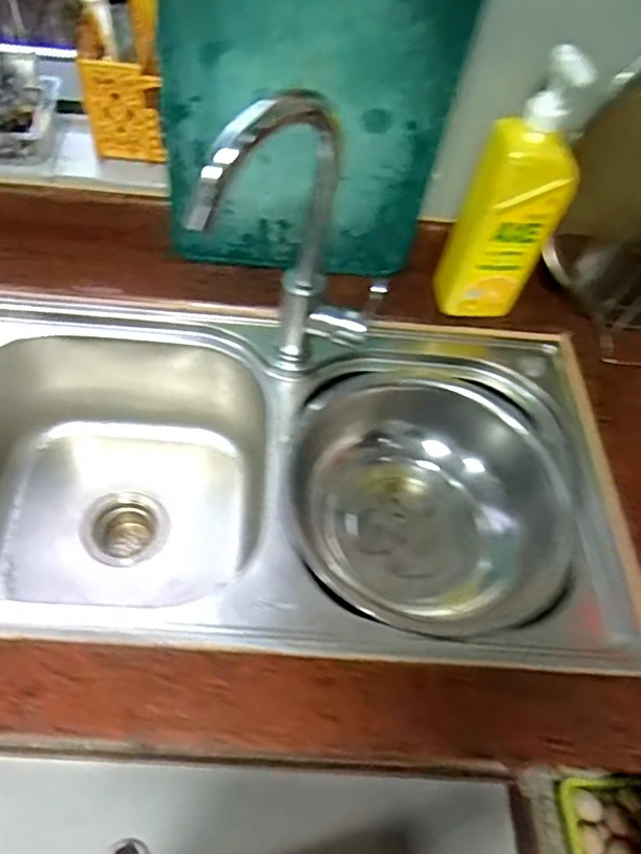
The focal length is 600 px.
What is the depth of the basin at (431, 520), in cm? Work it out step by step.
Edges: (290, 500), (570, 502)
Real size ≈ 33.8 cm
Apparent size = sqrt((570 - 290)^2 + (502 - 500)^2) = 280 px
Depth = focal length * real size / apparent size = 600 * 33.8 / 280 = 72.4 cm
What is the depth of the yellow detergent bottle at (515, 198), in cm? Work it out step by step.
Edges: (578, 49), (470, 318)
Real size ≈ 31.1 cm
Apparent size = sqrt((578 - 470)^2 + (318 - 49)^2) = 290 px
Depth = focal length * real size / apparent size = 600 * 31.1 / 290 = 64.3 cm
